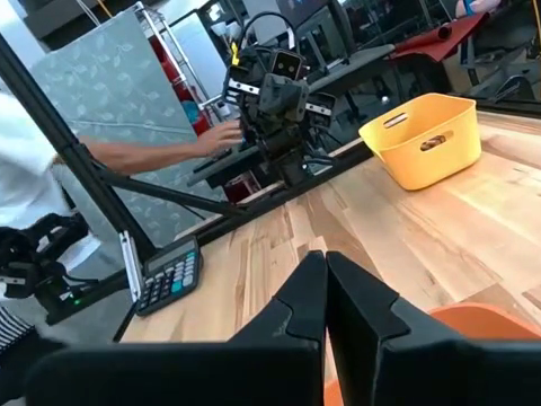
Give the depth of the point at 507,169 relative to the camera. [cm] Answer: 44.2
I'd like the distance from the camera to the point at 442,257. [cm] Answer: 36.7
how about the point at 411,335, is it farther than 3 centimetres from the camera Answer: yes
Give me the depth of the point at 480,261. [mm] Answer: 335
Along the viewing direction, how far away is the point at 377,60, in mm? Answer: 1092
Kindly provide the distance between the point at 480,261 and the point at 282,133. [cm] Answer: 45.4
